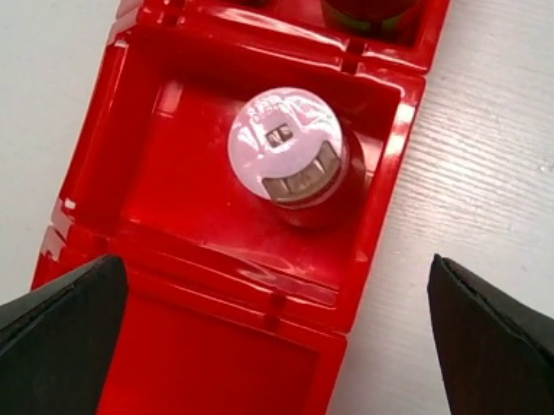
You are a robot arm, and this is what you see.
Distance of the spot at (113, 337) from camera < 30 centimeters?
Yes
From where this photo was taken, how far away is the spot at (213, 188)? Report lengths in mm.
Roughly 343 millimeters from the viewpoint.
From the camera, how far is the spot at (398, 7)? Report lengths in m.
It's 0.243 meters away.
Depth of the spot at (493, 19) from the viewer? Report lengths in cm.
32.3 centimeters or so.
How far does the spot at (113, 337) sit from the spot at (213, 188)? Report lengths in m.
My estimate is 0.204 meters.
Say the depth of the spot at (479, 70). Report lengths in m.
Somewhere near 0.323 meters.
